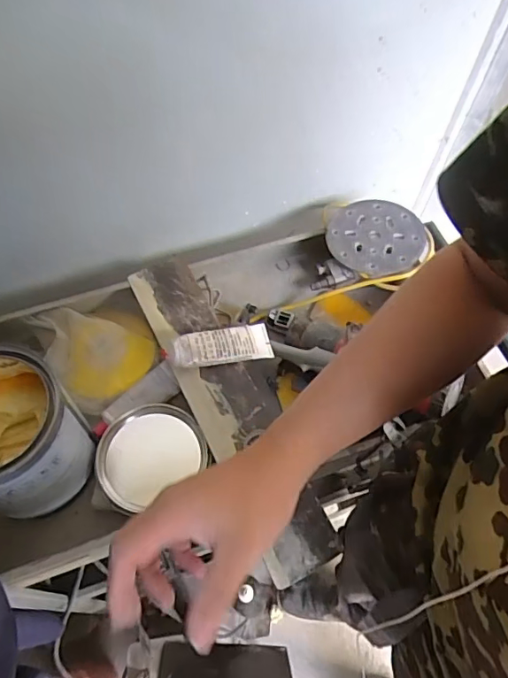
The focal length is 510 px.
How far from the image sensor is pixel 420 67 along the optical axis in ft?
2.31

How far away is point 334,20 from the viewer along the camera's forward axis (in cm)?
60.9

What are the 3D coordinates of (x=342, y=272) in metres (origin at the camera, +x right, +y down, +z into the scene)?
(0.137, -0.103, 0.790)

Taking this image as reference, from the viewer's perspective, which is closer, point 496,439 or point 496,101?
point 496,439

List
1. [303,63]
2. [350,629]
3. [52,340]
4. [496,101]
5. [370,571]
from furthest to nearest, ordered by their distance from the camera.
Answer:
[350,629]
[496,101]
[52,340]
[303,63]
[370,571]

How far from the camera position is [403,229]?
765 mm

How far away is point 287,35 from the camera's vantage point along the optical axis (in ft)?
2.00

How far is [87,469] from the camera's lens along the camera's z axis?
2.131 ft

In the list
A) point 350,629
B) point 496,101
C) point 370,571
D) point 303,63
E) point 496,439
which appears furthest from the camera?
point 350,629

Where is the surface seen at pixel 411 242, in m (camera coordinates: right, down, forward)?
(0.231, -0.143, 0.752)

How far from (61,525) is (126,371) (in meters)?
0.22

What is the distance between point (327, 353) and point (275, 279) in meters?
0.20

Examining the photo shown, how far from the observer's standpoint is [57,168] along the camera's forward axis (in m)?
0.74

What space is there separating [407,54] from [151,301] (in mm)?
478

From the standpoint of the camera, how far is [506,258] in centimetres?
34.5

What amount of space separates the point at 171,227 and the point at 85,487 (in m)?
0.43

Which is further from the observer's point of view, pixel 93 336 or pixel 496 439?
pixel 93 336

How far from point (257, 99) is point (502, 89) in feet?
1.28

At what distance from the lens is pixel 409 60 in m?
0.69

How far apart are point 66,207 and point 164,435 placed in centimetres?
39.8

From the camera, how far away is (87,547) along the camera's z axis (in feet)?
1.89

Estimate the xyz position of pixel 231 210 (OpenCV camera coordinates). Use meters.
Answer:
(-0.037, -0.210, 0.833)

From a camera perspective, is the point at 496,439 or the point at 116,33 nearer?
the point at 496,439
